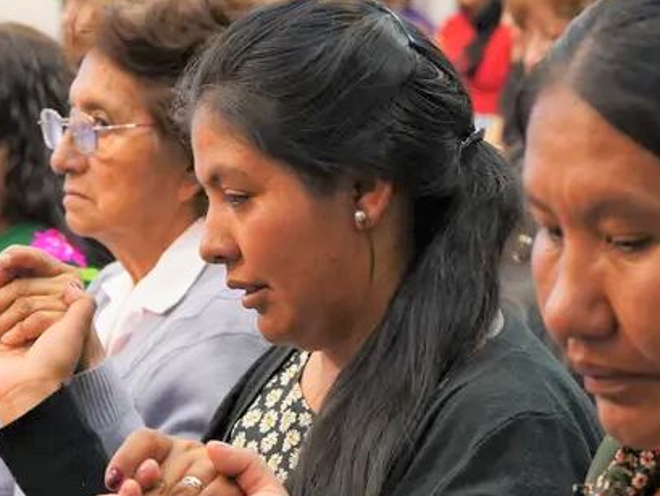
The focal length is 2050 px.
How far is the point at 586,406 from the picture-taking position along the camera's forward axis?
1682 millimetres

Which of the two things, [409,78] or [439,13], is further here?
[439,13]

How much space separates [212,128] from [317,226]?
13 cm

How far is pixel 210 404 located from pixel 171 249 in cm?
27

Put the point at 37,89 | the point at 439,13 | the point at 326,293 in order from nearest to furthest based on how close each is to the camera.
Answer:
the point at 326,293 < the point at 37,89 < the point at 439,13

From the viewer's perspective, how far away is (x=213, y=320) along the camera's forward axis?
2191 millimetres

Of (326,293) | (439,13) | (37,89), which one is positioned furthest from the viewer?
(439,13)

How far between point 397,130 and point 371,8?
0.12 m

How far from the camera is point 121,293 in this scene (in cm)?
247

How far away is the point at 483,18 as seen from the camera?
816cm

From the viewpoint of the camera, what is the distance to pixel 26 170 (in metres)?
2.92

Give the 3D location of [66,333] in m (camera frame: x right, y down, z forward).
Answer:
(-0.26, 0.08, 1.98)

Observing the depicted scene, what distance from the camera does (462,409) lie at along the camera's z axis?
1.61 m

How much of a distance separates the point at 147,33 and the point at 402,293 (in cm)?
72

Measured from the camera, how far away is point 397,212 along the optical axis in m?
1.75

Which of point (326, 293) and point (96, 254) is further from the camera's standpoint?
point (96, 254)

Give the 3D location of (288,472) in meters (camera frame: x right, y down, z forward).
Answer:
(-0.04, 0.19, 1.73)

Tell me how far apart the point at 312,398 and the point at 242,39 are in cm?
32

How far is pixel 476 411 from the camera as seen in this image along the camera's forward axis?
1.61 m

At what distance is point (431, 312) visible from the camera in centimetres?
169

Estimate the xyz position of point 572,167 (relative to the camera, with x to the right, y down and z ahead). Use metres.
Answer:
(0.13, -0.04, 1.15)

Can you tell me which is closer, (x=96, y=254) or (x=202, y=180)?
(x=202, y=180)

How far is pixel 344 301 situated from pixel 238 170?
0.47 ft
